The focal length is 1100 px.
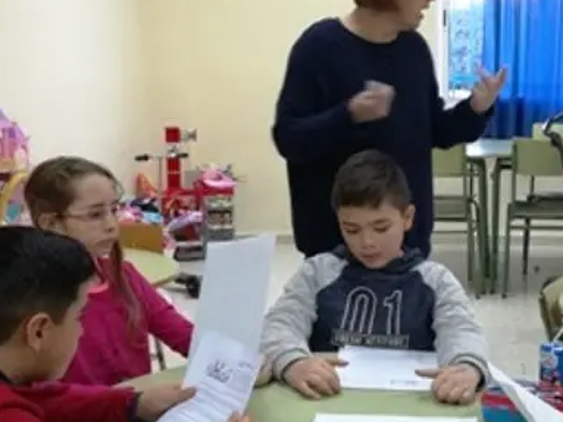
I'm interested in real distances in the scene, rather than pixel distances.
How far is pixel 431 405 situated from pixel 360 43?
39.2 inches

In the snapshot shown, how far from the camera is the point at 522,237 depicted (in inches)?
285

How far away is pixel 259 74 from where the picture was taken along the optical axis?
7.70 m

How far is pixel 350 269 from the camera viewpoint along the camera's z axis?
2.30 m

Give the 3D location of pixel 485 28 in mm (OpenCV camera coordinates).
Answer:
(1347, -1199, 7240)

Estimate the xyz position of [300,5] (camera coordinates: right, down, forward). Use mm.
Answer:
(135, -1396, 7571)

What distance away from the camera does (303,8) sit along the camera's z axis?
298 inches

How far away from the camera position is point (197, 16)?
7749 millimetres

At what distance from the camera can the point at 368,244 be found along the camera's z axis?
2.25 metres

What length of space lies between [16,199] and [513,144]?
2.52 metres

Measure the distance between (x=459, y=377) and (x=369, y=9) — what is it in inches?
38.5

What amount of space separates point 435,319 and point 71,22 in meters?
4.64

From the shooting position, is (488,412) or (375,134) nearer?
(488,412)

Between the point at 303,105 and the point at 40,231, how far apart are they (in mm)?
1091

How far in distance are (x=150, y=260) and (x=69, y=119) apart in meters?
3.00

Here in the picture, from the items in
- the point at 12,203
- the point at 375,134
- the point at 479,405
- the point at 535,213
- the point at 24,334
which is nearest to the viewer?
the point at 24,334

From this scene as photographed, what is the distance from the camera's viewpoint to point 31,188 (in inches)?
98.2

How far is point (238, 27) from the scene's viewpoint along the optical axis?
7683mm

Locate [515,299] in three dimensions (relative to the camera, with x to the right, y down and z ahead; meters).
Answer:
(1.25, 0.47, 5.82)

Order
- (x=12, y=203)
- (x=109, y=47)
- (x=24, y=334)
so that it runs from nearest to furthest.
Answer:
1. (x=24, y=334)
2. (x=12, y=203)
3. (x=109, y=47)

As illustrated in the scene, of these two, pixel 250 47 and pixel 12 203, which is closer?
pixel 12 203

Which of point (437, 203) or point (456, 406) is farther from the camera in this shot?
point (437, 203)

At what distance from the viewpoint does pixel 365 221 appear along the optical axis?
2.23m
